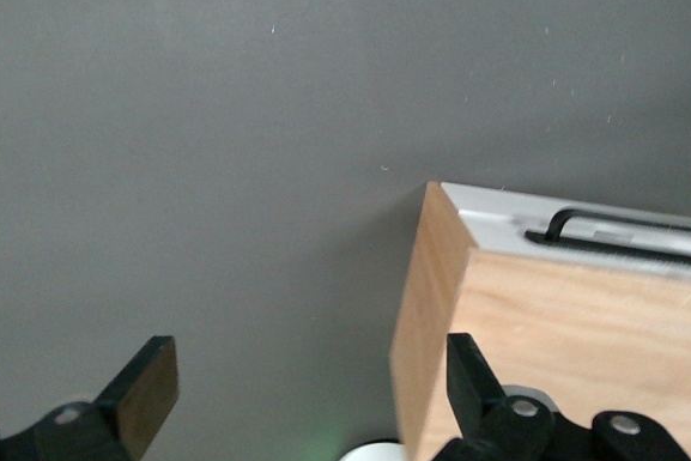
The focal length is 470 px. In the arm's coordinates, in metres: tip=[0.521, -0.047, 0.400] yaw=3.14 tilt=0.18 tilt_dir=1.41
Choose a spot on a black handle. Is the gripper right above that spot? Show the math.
Black handle: at (552, 237)
Spot straight below the gripper: (343, 152)
Offset right in the picture ≈ 0.188 m
Offset up in the picture ≈ -0.049 m
Picture right, in the arm's axes = (cos(yaw), sin(yaw)) = (cos(3.14), sin(3.14)) = (-1.000, 0.002)
Picture up, in the arm's axes = (-sin(yaw), cos(yaw)) = (-0.002, -1.000)
Move = offset right * picture right + offset up * picture up = 0.188 * (-1.000, 0.002) + (-0.049) * (-0.002, -1.000) = (-0.188, 0.049) m
Target = tip + move = (0.521, -0.047) + (-0.188, 0.049) = (0.333, 0.002) m
Length of the move = sqrt((-0.188)^2 + 0.049^2) = 0.194 m
Lined up (within 0.02 m)? 0.194 >= 0.02, so no
